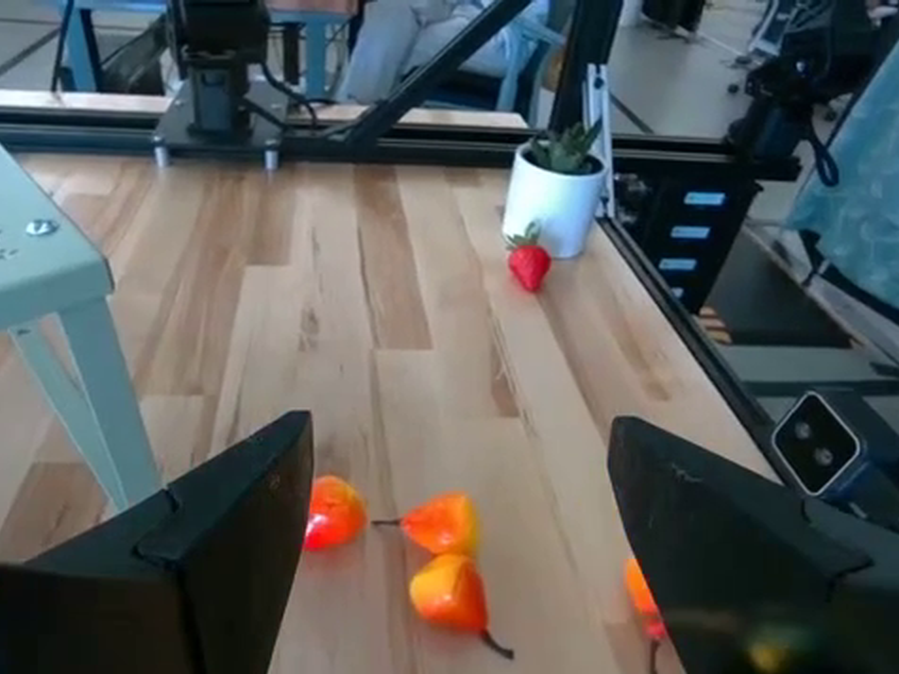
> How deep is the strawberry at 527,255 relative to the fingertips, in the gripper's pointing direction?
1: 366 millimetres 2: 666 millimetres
1
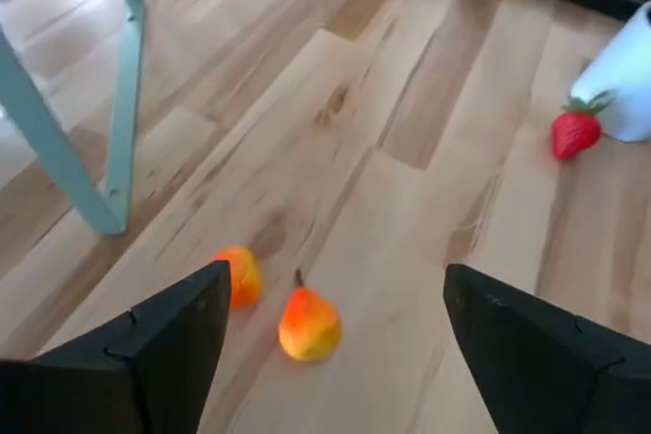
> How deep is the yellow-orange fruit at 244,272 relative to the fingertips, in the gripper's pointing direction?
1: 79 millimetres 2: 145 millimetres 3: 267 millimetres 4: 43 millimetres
1
